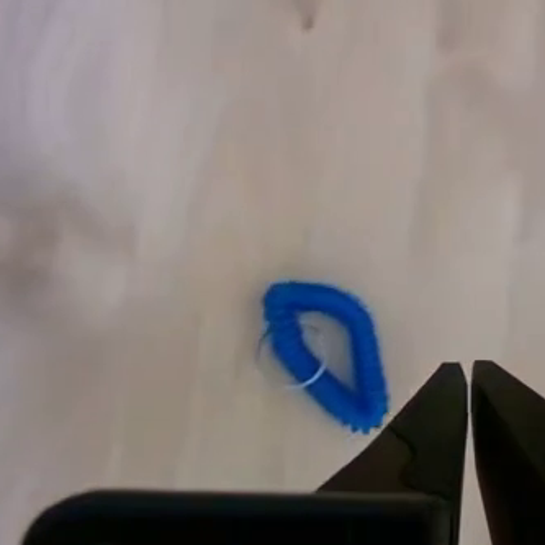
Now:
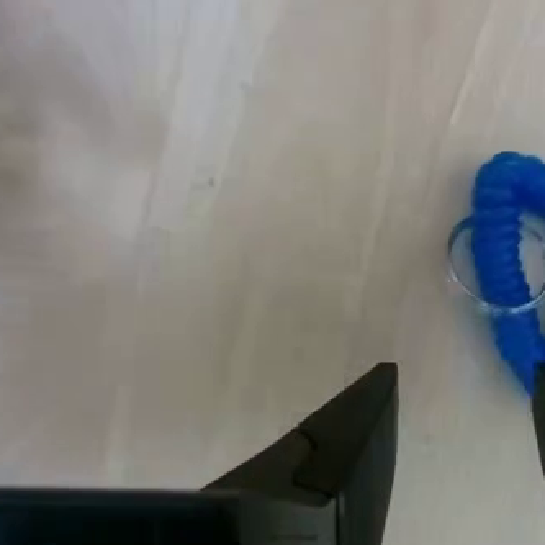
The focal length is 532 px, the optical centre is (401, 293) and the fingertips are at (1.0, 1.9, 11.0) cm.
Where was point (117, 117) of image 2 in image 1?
[104, 229]
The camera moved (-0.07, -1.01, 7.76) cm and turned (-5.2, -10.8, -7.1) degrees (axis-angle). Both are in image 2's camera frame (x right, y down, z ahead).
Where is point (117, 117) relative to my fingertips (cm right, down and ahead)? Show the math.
In image 1: (104, 229)
Lens distortion: small
Without the rotation = (104, 229) rotated by (5.2, 10.8, 7.1) degrees = (232, 158)
Disparity in x = 232 − 117 = 115 px
Pixels from centre = 232 − 401 = -169 px
Depth = (focal length × move right − pixels from centre × move ahead) / disparity = (532 × (-0.07) − (-169) × 7.76) / 115 = (-37.24 − (-1311.44)) / 115 = 1274.2 / 115 = 11.1 cm
Right of the camera = (x − centre x) × depth / focal length = (117 − 401) × 11.1 / 532 = -5.9 cm
Down from the camera = (y − centre y) × depth / focal length = (117 − 293) × 11.1 / 532 = -3.7 cm
From the fingertips = (right, down, depth) − fingertips = (-5.9, -3.7, 11.1) − (1.0, 1.9, 11.0) = (-6.9, -5.6, 0.1) cm
Between the fingers? no
